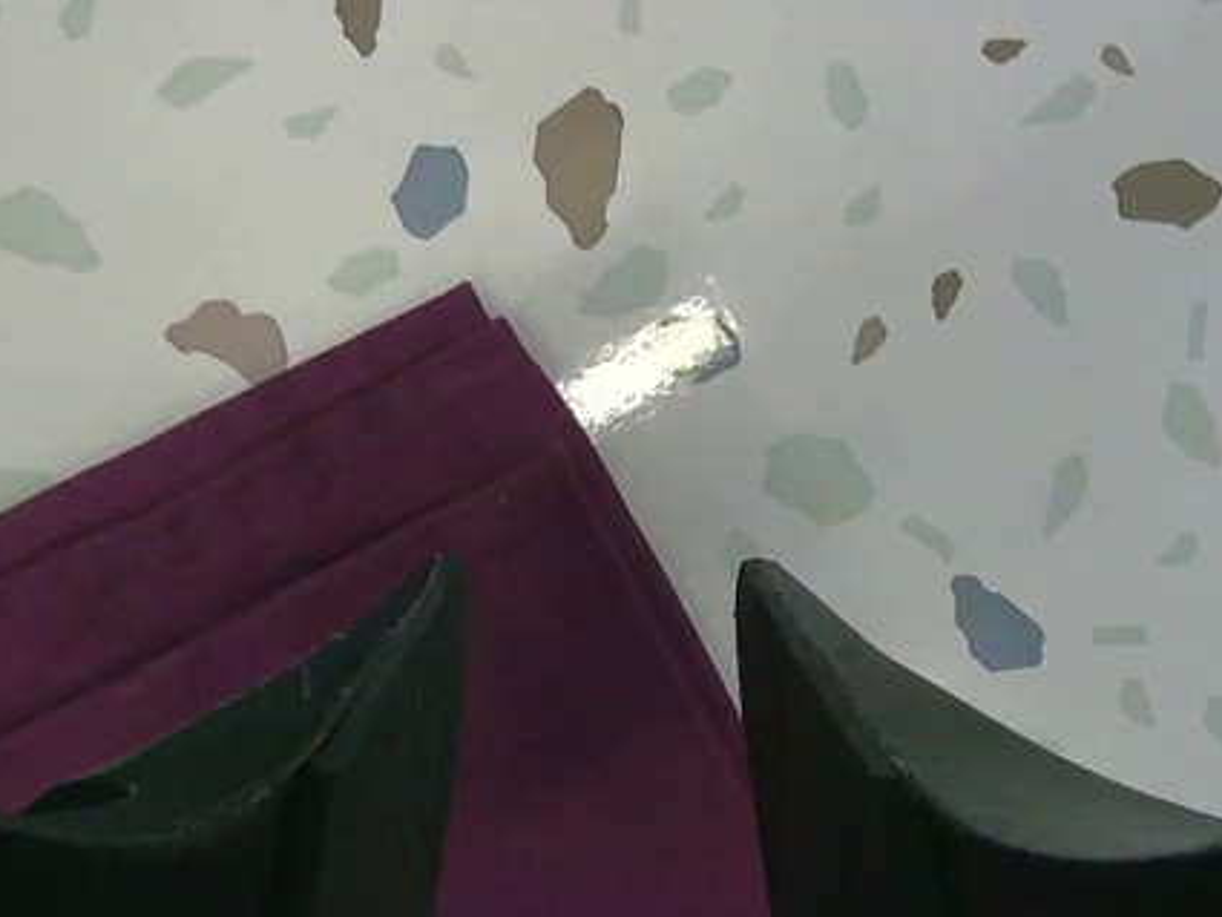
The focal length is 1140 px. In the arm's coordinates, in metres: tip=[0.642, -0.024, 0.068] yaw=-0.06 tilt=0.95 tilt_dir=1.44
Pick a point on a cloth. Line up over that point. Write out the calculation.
Cloth: pixel (15, 656)
Spot straight below the gripper: (576, 576)
Offset right in the image ≈ -0.089 m
Offset up in the image ≈ -0.012 m
Image right, in the arm's axes = (cos(yaw), sin(yaw)) = (cos(-0.06), sin(-0.06)) = (0.998, -0.060)
Image up, in the arm's axes = (-sin(yaw), cos(yaw)) = (0.060, 0.998)
Move = offset right × image right + offset up × image up = -0.089 × (0.998, -0.060) + (-0.012) × (0.060, 0.998) = (-0.090, -0.007) m
Goal = tip + move = (0.642, -0.024) + (-0.090, -0.007) = (0.552, -0.031) m
Distance to move = √((-0.090)² + (-0.007)²) = 0.090 m
Lined up before the move (within 0.02 m)? 0.090 ≥ 0.02, so no
